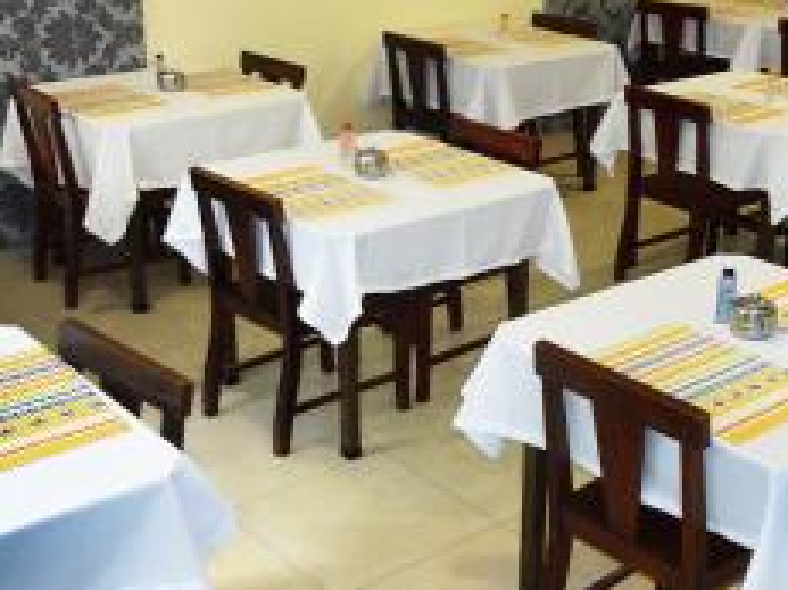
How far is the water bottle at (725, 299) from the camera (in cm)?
262.4
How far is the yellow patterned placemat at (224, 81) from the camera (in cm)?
474.6
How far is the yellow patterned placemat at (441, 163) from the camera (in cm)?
375.2
